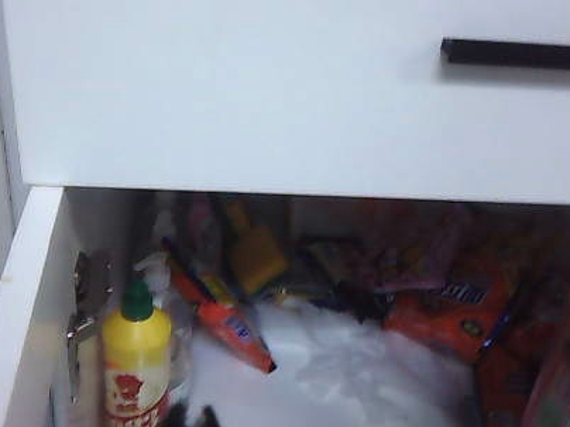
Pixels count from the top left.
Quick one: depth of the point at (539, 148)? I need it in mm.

about 392 millimetres

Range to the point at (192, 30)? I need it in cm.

about 33.5 centimetres

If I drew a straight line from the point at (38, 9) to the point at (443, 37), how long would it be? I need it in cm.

about 21.6 centimetres

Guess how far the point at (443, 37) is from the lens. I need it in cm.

about 34.9 centimetres

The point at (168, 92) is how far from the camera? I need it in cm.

about 35.3 centimetres

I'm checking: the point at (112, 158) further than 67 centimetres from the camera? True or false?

false

